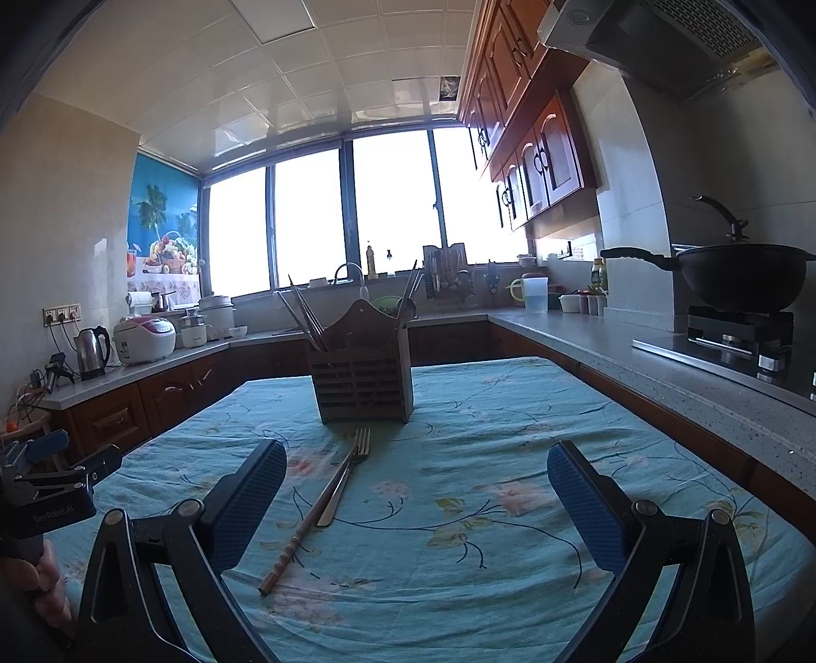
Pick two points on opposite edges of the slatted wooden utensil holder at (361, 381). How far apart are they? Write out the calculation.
Actual span ≈ 19.1 cm
Edges: (353, 303), (364, 420)
Span in pixels = √((364 − 353)² + (420 − 303)²) = 118 px
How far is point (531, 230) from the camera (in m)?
2.086
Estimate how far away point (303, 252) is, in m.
2.211
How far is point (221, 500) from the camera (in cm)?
6.4
